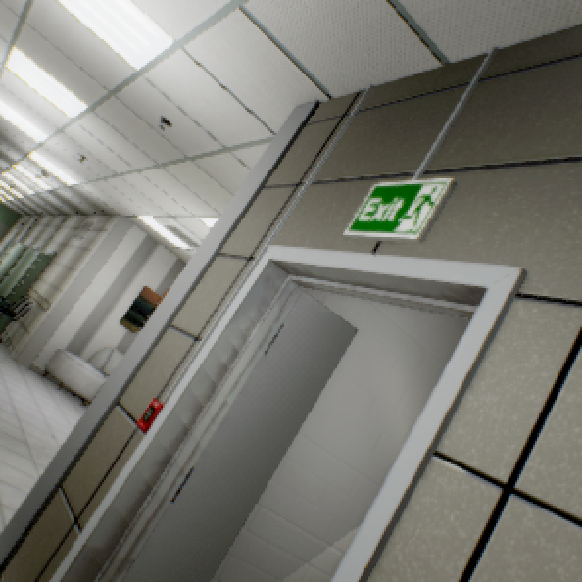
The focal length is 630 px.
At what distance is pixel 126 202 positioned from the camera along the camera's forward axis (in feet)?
35.0

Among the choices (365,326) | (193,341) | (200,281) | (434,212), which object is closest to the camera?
(434,212)

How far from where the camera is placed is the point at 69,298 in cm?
1181

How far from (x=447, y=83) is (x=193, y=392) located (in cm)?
183

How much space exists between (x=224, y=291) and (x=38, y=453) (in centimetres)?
416

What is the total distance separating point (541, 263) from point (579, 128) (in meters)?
0.53

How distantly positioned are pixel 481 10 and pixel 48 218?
1988 cm

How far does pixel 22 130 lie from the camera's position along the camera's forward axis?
400 inches

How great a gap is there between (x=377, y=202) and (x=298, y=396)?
108 cm

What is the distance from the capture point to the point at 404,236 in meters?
2.31

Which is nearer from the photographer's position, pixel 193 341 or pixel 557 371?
pixel 557 371

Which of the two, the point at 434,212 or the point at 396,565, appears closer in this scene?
the point at 396,565

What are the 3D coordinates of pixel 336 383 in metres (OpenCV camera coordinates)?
(0.30, 0.60, 4.27)

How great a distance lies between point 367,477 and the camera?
4.48 meters

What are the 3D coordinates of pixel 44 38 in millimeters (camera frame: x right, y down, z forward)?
(-2315, -2381, 5695)

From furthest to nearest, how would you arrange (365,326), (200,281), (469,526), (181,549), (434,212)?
1. (365,326)
2. (200,281)
3. (181,549)
4. (434,212)
5. (469,526)

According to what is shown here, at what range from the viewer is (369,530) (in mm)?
1645

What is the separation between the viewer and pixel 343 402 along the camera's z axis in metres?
4.32

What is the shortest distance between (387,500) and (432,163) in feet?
4.59

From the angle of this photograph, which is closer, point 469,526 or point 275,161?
point 469,526

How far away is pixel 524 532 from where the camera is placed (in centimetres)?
139

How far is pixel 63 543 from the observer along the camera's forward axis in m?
2.98

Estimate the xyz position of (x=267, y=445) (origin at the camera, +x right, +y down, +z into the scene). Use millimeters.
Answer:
(-114, 733, 3080)
